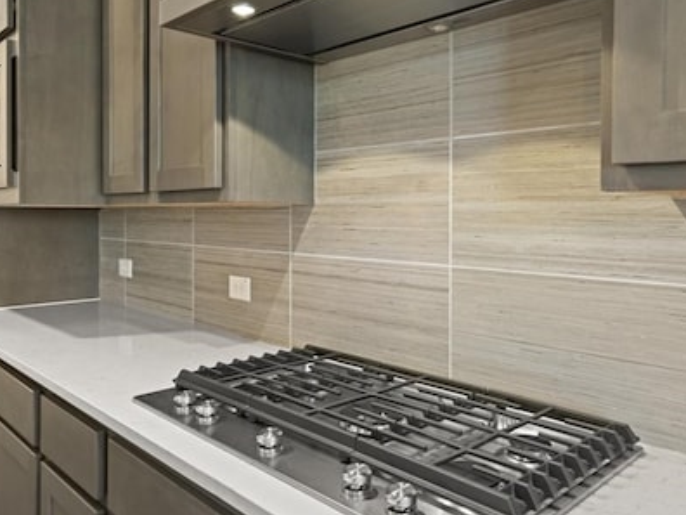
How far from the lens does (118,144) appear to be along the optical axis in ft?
6.77

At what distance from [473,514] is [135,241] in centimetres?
213

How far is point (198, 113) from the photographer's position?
5.49ft

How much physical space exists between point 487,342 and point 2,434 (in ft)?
5.04

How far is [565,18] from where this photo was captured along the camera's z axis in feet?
3.94

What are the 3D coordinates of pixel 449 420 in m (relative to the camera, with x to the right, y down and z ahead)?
(0.20, 0.30, 1.16)

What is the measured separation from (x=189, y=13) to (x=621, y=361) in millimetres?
1152

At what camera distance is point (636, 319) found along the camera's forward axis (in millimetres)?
1133

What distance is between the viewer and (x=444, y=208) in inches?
57.2

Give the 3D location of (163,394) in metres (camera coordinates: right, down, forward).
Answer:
(-0.40, 0.30, 1.42)

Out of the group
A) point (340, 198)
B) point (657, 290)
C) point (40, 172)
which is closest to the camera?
point (657, 290)

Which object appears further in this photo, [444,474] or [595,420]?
[595,420]

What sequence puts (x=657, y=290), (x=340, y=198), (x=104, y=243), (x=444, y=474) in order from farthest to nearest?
(x=104, y=243) > (x=340, y=198) > (x=657, y=290) > (x=444, y=474)

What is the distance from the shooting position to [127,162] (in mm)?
2014

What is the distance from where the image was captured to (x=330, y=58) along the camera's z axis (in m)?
1.72

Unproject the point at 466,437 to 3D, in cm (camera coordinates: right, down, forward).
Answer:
(22, 32, 110)

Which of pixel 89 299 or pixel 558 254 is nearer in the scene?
pixel 558 254

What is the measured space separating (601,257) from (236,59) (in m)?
1.04

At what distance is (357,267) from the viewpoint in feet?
5.53

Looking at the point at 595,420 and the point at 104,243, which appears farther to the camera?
the point at 104,243

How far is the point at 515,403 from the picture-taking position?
1.26 m

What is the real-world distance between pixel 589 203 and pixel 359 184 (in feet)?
2.16

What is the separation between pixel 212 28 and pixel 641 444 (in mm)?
1292
